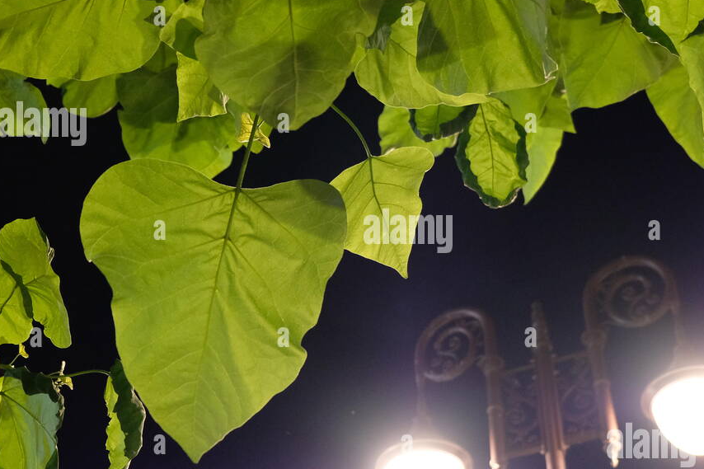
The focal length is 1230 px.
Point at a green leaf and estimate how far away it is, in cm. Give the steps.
Pixel: (211, 288)
Endpoints: (198, 172), (222, 436)
Span in the image = √((222 - 198)² + (436 - 172)²) = 265 px
Physical span ≈ 19.5 cm
Distance = focal length · physical span / span in the image = 1230 · 19.5 / 265 = 90.5 cm
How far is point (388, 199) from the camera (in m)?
0.969
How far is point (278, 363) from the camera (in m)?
0.900
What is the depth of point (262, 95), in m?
0.880
